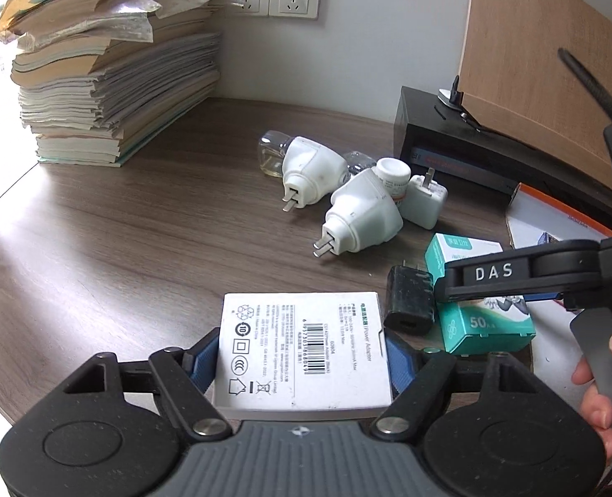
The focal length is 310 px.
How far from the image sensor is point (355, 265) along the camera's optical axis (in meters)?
0.253

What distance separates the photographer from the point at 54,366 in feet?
0.517

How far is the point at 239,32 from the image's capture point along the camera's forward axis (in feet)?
1.476

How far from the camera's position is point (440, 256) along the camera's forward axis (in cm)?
23.1

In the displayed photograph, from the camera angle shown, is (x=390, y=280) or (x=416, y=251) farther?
(x=416, y=251)

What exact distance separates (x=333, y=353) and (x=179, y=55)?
0.468m

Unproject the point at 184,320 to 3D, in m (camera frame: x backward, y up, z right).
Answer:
(-0.202, -0.050, -0.085)

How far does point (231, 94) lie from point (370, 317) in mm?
552

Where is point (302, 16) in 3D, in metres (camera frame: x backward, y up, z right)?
(-0.411, 0.389, -0.005)

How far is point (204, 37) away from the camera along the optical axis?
0.409 meters

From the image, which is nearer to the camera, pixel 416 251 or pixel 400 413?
pixel 400 413

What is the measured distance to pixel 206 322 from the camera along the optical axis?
203mm

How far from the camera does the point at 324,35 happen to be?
430 millimetres

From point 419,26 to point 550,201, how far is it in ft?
1.085

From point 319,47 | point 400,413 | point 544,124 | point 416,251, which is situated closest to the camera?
point 400,413

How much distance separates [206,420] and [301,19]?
0.556 m

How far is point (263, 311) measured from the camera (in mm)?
136

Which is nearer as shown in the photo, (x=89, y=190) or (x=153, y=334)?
(x=153, y=334)

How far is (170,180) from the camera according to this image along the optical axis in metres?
0.323

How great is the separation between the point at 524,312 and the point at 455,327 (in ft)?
0.217

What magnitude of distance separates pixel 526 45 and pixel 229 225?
43.5 centimetres

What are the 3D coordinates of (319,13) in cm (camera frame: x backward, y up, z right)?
(-40.6, 39.0, 2.4)

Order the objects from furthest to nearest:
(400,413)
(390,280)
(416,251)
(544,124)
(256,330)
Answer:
1. (544,124)
2. (416,251)
3. (390,280)
4. (256,330)
5. (400,413)
